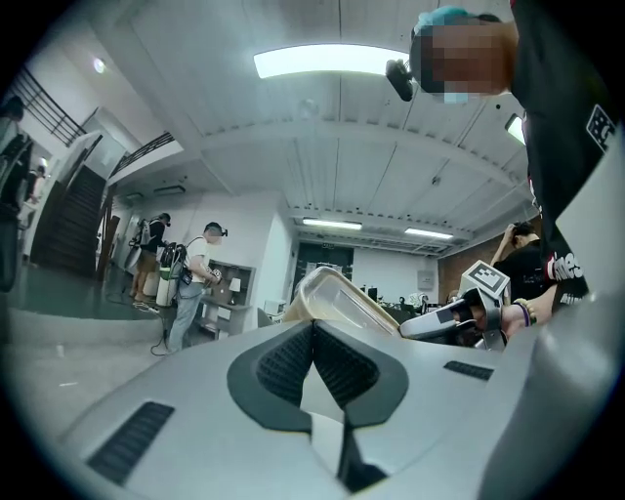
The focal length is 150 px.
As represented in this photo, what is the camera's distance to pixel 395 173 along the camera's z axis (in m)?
2.026

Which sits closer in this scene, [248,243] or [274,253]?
[248,243]

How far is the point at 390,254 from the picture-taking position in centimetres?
465.5

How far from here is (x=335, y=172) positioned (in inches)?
88.92

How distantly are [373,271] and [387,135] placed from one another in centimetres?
397.2

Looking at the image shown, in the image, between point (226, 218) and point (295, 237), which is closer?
point (226, 218)

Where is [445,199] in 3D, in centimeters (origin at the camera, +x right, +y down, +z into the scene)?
(264.2, -97.3, 227.3)

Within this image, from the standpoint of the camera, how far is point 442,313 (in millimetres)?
148

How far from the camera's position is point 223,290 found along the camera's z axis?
2306 mm

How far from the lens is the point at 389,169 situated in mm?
1987

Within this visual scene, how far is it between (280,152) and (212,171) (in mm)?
1262

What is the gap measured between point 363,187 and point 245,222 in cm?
229.9

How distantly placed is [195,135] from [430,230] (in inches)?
186.05

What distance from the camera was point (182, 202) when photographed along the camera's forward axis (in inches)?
116.43

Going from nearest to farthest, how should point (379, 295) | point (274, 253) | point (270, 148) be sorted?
point (270, 148) → point (274, 253) → point (379, 295)

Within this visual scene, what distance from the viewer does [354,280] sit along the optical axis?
4.546 m

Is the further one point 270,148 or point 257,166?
point 257,166

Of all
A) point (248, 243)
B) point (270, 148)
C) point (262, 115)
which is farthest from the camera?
point (248, 243)

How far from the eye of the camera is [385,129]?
136.4 cm

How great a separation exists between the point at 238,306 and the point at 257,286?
43.5 cm

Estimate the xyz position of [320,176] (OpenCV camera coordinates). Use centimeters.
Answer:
(13.7, -124.6, 239.0)

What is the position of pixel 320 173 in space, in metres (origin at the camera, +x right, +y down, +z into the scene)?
(0.133, -1.263, 2.317)

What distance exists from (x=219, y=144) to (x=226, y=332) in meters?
2.626
